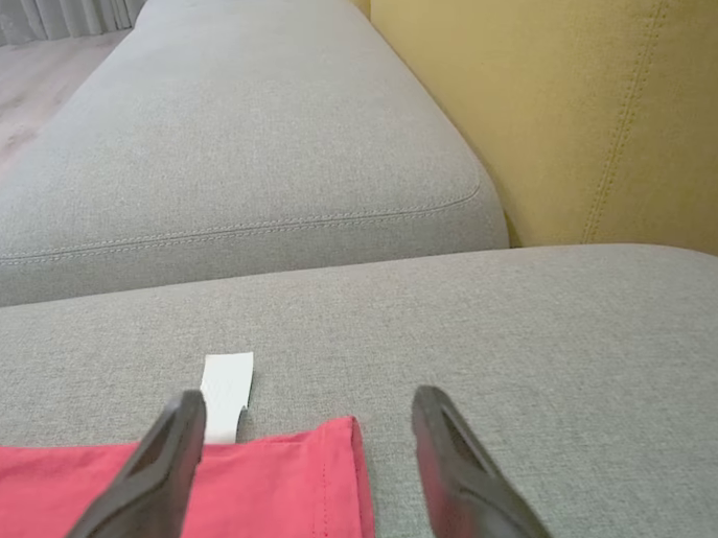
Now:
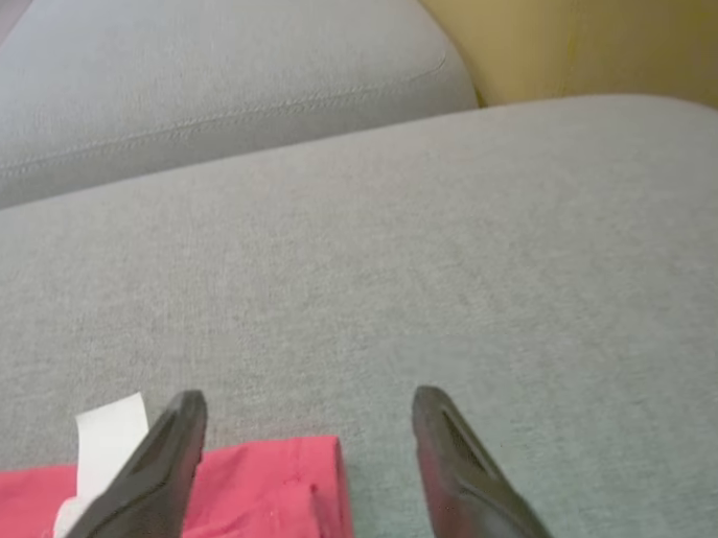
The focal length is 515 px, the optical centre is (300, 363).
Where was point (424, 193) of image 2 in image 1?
[465, 350]
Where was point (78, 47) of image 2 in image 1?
[124, 141]
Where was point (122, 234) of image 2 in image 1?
[154, 360]
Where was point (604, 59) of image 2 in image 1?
[637, 205]
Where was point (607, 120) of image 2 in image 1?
[648, 281]
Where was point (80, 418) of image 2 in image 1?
out of view
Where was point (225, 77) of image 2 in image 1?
[264, 188]
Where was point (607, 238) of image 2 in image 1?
[658, 426]
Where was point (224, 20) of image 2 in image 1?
[267, 130]
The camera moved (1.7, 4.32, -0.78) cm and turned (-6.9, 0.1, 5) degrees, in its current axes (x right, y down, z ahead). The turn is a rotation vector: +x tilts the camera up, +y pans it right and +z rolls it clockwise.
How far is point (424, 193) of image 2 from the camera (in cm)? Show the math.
Match in image 1: (465, 350)
Lens distortion: small
Corrected for the turn = (465, 350) rotated by (6.9, -0.1, -5) degrees = (461, 273)
Disparity in y = 273 - 193 = 80 px
Pixels from centre = 273 - 363 = -90 px
Depth = (focal length × move down - pixels from centre × move ahead) / disparity = (515 × 4.32 - (-90) × (-0.78)) / 80 = (2224.8 - 70.2) / 80 = 2154.6 / 80 = 26.9 cm
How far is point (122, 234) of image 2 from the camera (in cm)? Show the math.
Match in image 1: (154, 360)
Lens distortion: small
Corrected for the turn = (154, 360) rotated by (6.9, -0.1, -5) degrees = (150, 311)
Disparity in y = 311 - 234 = 77 px
Pixels from centre = 311 - 363 = -52 px
Depth = (focal length × move down - pixels from centre × move ahead) / disparity = (515 × 4.32 - (-52) × (-0.78)) / 77 = (2224.8 - 40.56) / 77 = 2184.24 / 77 = 28.4 cm
